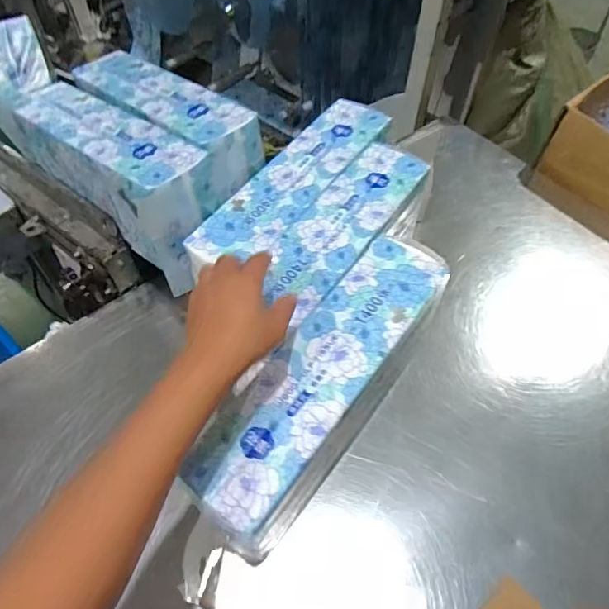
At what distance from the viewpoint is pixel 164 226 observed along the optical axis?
1.830 feet

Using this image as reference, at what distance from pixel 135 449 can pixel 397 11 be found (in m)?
1.289

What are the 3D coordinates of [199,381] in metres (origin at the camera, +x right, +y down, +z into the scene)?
(-0.074, 0.054, 0.336)

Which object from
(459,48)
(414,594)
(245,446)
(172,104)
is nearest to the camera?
(245,446)

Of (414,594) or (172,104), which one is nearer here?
(414,594)

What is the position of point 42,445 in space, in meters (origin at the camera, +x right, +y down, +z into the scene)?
(-0.325, 0.175, 0.583)

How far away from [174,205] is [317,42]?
1.151 m

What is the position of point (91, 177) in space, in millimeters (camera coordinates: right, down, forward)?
(-266, -157, 607)

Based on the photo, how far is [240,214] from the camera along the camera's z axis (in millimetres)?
582

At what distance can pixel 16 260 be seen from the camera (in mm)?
897

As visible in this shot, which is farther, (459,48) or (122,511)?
(459,48)

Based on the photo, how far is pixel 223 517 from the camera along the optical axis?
384 millimetres

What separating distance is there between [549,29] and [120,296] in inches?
52.89

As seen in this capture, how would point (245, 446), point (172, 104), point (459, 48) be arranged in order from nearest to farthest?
point (245, 446)
point (172, 104)
point (459, 48)

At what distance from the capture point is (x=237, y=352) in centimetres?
35.8

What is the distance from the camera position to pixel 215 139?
574 millimetres

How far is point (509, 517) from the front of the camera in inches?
20.87

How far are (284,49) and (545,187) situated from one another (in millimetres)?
1490

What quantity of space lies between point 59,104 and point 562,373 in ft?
2.536

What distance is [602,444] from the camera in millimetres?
585

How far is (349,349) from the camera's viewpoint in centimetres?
47.7

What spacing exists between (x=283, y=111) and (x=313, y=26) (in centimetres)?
47.3

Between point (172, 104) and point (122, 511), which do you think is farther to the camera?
point (172, 104)
